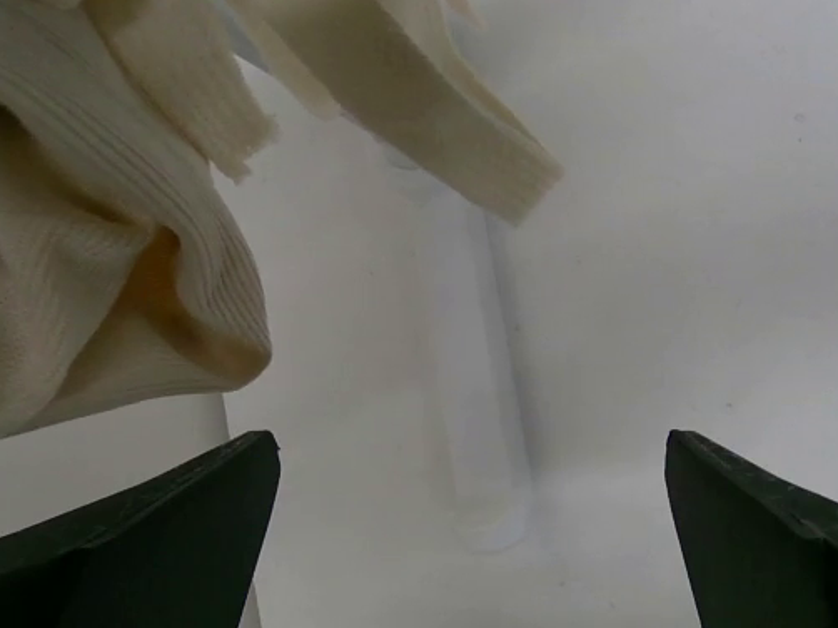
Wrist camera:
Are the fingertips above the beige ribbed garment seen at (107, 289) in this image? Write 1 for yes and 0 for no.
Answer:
0
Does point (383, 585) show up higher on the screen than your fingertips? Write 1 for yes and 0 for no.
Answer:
0
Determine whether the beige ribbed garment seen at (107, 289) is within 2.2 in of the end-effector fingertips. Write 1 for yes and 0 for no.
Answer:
0
